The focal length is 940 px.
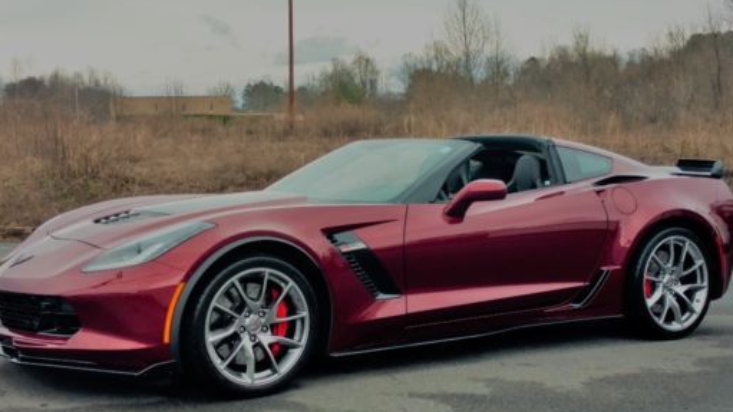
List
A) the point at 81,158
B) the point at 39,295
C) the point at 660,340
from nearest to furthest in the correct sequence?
the point at 39,295 → the point at 660,340 → the point at 81,158

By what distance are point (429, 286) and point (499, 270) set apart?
1.59 ft

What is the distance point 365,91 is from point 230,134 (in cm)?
905

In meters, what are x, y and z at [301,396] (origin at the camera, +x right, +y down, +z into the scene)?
(-0.32, 0.93, 4.65)

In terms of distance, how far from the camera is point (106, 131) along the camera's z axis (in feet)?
58.4

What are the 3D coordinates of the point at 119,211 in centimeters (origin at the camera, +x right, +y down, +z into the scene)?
(-140, 3, 536)

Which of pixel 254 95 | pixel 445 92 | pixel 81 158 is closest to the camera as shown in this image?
pixel 81 158

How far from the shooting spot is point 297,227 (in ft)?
15.6

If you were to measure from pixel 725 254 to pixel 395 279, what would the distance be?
2.58 m

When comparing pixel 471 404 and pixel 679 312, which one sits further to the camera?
pixel 679 312

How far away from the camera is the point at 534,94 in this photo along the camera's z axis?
3024cm

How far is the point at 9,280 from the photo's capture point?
15.5 ft

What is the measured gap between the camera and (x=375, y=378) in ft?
16.5

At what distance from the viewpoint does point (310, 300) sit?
471 centimetres

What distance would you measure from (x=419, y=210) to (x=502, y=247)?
0.55m

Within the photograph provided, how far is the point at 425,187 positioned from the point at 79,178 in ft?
40.3

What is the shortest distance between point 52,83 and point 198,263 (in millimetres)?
18108

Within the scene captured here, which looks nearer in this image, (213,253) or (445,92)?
(213,253)

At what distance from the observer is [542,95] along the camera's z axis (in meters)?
29.3

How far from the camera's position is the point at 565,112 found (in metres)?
24.2

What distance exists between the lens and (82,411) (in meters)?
4.36

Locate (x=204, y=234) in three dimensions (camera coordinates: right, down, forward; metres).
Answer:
(-0.78, 0.14, 4.54)

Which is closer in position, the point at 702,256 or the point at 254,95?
the point at 702,256
